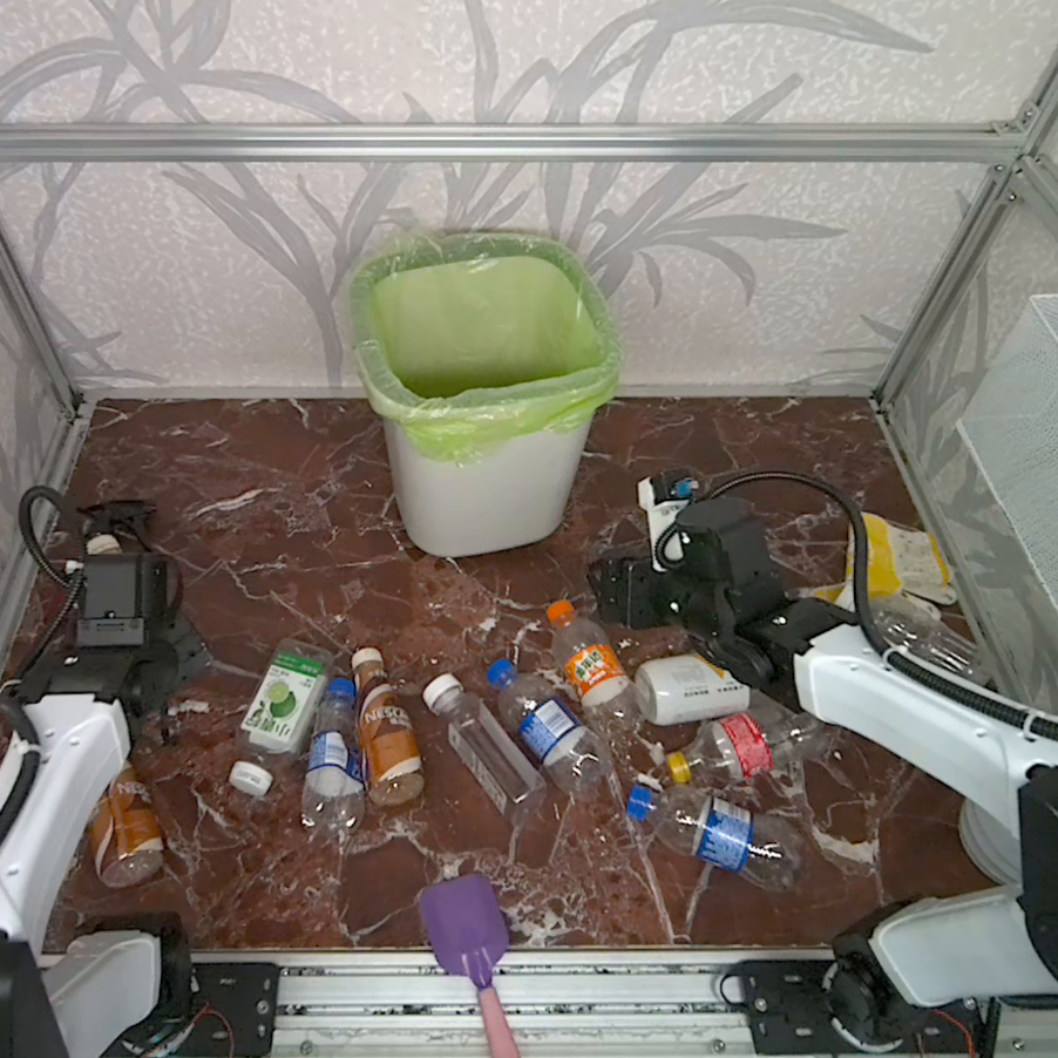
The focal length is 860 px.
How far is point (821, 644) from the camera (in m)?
0.614
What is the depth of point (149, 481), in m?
1.150
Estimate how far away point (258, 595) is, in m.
1.033
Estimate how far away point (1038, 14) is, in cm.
88.5
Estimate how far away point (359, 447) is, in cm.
118.3
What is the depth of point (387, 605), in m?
1.019
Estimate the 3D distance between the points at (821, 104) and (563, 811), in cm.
81.8
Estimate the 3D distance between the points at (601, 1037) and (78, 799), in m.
0.507
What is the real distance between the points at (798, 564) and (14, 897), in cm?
90.8
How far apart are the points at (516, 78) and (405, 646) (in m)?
0.642
